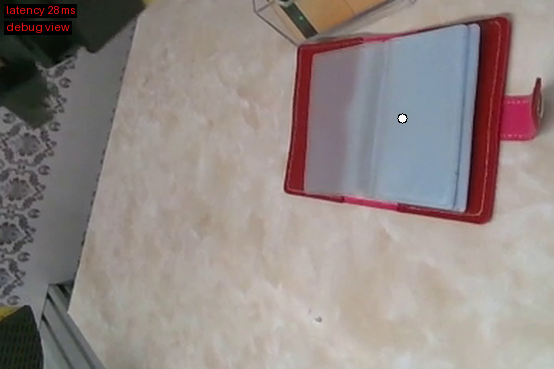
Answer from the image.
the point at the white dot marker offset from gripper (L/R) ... right: 53 mm
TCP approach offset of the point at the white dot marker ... 212 mm
